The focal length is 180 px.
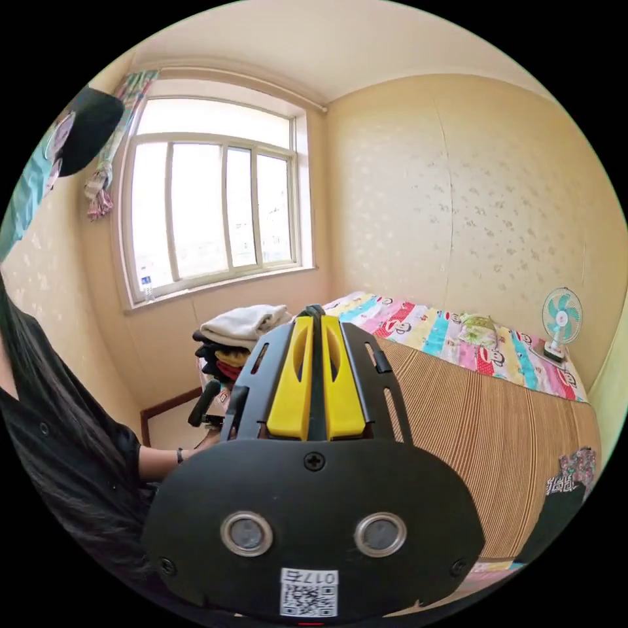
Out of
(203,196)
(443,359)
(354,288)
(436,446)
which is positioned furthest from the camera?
(354,288)

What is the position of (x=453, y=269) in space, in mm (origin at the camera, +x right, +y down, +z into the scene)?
(1340, -503, 1430)

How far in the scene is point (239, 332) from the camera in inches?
27.85

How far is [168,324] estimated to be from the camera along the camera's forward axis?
1.398 metres

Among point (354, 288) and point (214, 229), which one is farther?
point (354, 288)

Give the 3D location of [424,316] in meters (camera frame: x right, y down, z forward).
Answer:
(0.997, -0.041, 1.489)

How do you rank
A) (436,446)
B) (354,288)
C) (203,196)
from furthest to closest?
(354,288) → (203,196) → (436,446)

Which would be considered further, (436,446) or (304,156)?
(304,156)

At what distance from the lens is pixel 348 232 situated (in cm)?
211.4

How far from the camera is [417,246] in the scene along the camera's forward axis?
1612 millimetres

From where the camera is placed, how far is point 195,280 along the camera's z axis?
1539 mm

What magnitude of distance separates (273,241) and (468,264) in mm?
2134

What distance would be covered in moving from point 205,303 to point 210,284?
205 millimetres

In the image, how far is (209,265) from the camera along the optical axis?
5.387 feet

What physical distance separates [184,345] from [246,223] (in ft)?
4.740

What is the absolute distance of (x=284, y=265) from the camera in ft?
7.213

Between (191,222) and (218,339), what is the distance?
147.7 cm

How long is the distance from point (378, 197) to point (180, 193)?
2.073m

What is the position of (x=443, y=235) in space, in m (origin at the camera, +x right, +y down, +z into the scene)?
(1.245, -0.824, 1.398)

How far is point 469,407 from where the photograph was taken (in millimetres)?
598

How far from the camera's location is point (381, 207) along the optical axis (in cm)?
172.9

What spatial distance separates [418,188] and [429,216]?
32.0cm

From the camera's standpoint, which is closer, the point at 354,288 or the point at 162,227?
the point at 162,227
